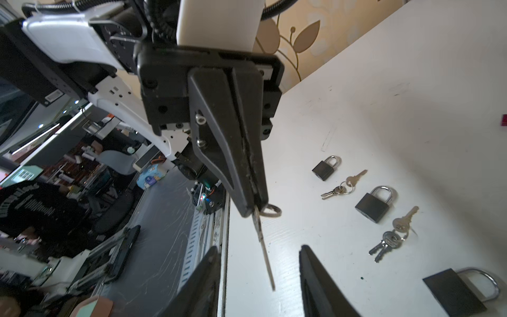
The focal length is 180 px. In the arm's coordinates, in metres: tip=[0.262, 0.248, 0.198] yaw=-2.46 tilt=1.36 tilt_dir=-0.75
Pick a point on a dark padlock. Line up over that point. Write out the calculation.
Dark padlock: at (460, 303)
Spot straight below the gripper: (348, 316)
Offset right in the picture ~ 0.101 m
Offset up in the picture ~ -0.002 m
Picture right, in the arm's axes = (cos(yaw), sin(yaw)) = (cos(-2.46), sin(-2.46)) = (-0.777, -0.630)
Picture up, in the arm's axes = (-sin(yaw), cos(yaw)) = (0.630, -0.777)
Move = offset right * picture right + offset up * picture up = 0.101 * (-0.777, -0.630) + (-0.002) * (0.630, -0.777) = (-0.080, -0.062) m
Target = tip + move = (0.262, 0.248) + (-0.080, -0.062) = (0.182, 0.186) m
Length of the move = sqrt((-0.080)**2 + (-0.062)**2) = 0.101 m
Lined up before moving (within 0.02 m)? 0.101 >= 0.02, so no
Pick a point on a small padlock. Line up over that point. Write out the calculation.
Small padlock: at (323, 169)
Spot straight below the gripper: (348, 316)
Offset right in the picture ~ 0.029 m, ignoring height (the point only appears left of the landing spot because of the viewpoint)
Offset up in the picture ~ 0.196 m
Picture right, in the arm's axes = (cos(yaw), sin(yaw)) = (cos(-2.46), sin(-2.46)) = (-0.777, -0.630)
Picture up, in the arm's axes = (-sin(yaw), cos(yaw)) = (0.630, -0.777)
Move = offset right * picture right + offset up * picture up = 0.029 * (-0.777, -0.630) + 0.196 * (0.630, -0.777) = (0.101, -0.171) m
Target = tip + move = (0.262, 0.248) + (0.101, -0.171) = (0.363, 0.077) m
Length of the move = sqrt(0.101**2 + (-0.171)**2) = 0.199 m
Lined up before moving (within 0.02 m)? 0.199 >= 0.02, so no
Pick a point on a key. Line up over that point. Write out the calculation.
Key: at (338, 189)
Spot straight below the gripper: (348, 316)
Offset right in the picture ~ 0.041 m, ignoring height (the point only appears left of the landing spot because of the viewpoint)
Offset up in the picture ~ 0.149 m
Picture right, in the arm's axes = (cos(yaw), sin(yaw)) = (cos(-2.46), sin(-2.46)) = (-0.777, -0.630)
Picture up, in the arm's axes = (-sin(yaw), cos(yaw)) = (0.630, -0.777)
Move = offset right * picture right + offset up * picture up = 0.041 * (-0.777, -0.630) + 0.149 * (0.630, -0.777) = (0.062, -0.142) m
Target = tip + move = (0.262, 0.248) + (0.062, -0.142) = (0.324, 0.106) m
Length of the move = sqrt(0.062**2 + (-0.142)**2) = 0.155 m
Lined up before moving (within 0.02 m)? 0.155 >= 0.02, so no
